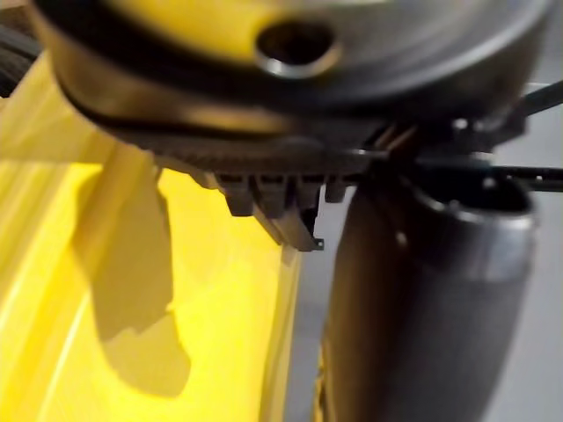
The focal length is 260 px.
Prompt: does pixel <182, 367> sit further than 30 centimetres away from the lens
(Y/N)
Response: N.

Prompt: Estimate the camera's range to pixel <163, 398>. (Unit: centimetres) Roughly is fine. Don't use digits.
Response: Twelve centimetres.

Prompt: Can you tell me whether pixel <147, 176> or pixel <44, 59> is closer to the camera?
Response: Pixel <44, 59>.

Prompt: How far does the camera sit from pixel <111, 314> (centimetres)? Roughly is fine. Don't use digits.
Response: Nine centimetres.

